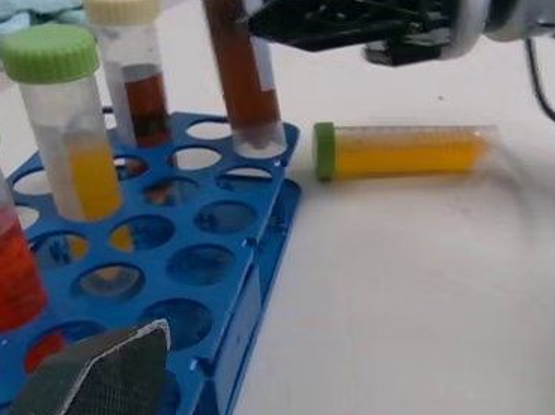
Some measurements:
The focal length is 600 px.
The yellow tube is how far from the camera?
It's 37.3 centimeters away.
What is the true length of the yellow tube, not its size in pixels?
Roughly 11.0 centimeters at its longest.
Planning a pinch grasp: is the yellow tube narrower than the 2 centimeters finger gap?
no
